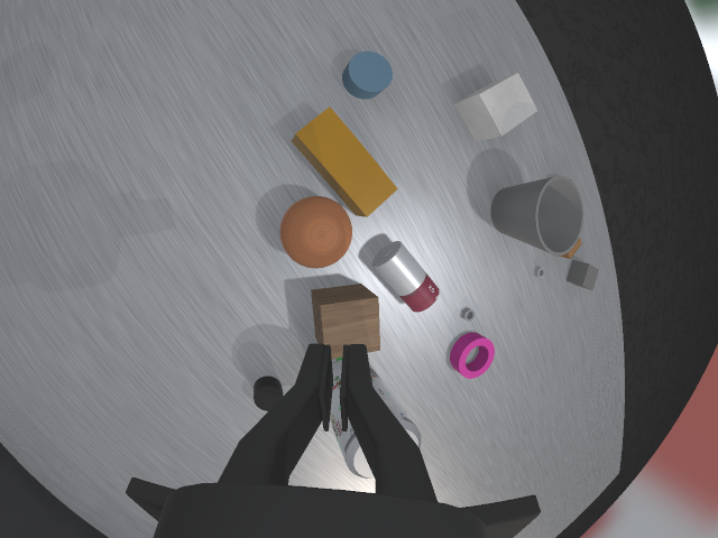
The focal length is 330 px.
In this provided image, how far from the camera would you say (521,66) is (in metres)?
0.316

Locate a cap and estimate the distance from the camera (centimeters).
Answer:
(267, 392), 28.2 centimeters

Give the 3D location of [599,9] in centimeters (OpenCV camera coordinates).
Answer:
(130.5, -140.8, 108.0)

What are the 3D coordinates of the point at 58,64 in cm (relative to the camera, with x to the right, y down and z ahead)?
(-28.2, -19.2, 18.0)

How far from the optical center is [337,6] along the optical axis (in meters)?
0.248

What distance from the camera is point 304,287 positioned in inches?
11.57

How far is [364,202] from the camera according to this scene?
26.0cm

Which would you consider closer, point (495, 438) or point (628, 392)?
point (495, 438)

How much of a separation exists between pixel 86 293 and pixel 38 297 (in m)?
0.063

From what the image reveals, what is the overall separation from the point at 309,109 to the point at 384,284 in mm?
174

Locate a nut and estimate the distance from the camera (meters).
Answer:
(470, 315), 0.350 meters

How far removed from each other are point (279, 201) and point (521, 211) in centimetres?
21.7

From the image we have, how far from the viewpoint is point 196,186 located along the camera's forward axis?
0.820 ft

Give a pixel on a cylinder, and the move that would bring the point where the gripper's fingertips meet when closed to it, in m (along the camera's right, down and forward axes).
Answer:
(367, 75), offset (0.015, -0.199, 0.128)

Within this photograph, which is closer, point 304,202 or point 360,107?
point 304,202

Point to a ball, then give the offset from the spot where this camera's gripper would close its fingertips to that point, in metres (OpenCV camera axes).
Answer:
(315,232), offset (-0.022, -0.061, 0.109)

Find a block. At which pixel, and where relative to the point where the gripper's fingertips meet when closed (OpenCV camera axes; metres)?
(346, 317), offset (-0.002, 0.003, 0.138)

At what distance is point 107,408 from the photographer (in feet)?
0.836

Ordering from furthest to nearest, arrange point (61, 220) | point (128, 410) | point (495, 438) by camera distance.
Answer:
point (495, 438), point (128, 410), point (61, 220)

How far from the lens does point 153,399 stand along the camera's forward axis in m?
0.269

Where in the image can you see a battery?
[406, 277]

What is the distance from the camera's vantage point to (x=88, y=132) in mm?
208

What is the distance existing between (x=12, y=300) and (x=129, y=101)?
0.231 m
